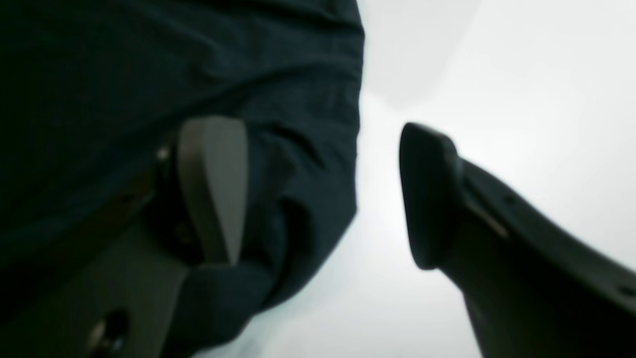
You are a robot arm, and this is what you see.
Operator: The spot at [567, 180] from the spot at [506, 79], distance, in cm? A rough figure will do. Leave out the unit.
Robot: 9
Operator: How far into the scene is the spot at [506, 79], counting from the camera, in cm? A rough figure will do. Leave out the unit.
Robot: 28
Operator: How far is it from the spot at [441, 214] over to the spot at [435, 108], in cm? A rough figure will do. Leave out the unit.
Robot: 19
Operator: How far away from the viewer does the spot at [441, 214] sit, in cm? A rough figure will do. Leave out the unit.
Robot: 8
Operator: Please determine how far apart the spot at [266, 58] and the spot at [479, 181] are. Give it in cm. A rough figure will do. Leave out the unit.
Robot: 20
